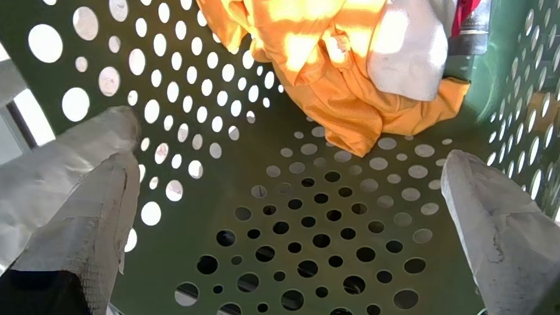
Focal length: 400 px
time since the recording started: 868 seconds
Input: Give the depth of the surface at (x=372, y=106) relative to the camera. Answer in a sentence.
Output: The surface at (x=372, y=106) has a depth from the camera of 0.356 meters.
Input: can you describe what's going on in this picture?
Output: the camera is looking down into a green basket full of round and oval holes. a bunched-up orange cloth lies near the top with a whitish-grey piece of fabric beside it, and bright light falls on part of them. two gripper fingers with a pale covering reach in from the left and right.
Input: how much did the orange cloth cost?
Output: can't tell from the photo
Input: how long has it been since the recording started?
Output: it's been 868 seconds since the recording started.
Input: Camera-to-surface at (x=408, y=166) range? Answer in a sentence.
Output: The camera sees the surface at (x=408, y=166) at a depth of 0.338 meters.
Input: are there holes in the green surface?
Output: yes, lots of them
